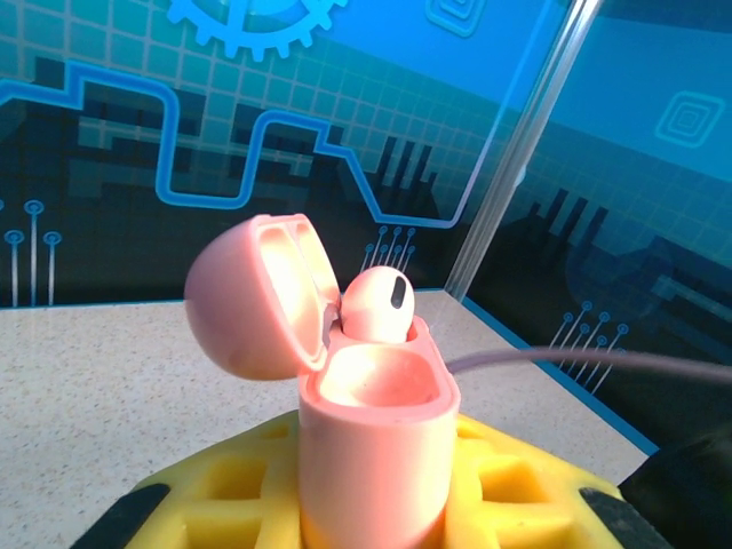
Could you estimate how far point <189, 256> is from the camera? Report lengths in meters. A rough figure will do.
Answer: Its depth is about 0.66 meters.
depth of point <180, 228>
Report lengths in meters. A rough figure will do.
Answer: Point <180, 228> sits about 0.63 meters away.
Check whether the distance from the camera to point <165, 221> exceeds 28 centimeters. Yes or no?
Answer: yes
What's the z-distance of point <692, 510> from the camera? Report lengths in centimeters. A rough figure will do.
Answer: Roughly 17 centimeters from the viewpoint.
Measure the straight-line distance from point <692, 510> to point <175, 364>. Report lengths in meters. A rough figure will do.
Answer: About 0.52 meters apart.
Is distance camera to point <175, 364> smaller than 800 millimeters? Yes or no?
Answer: yes
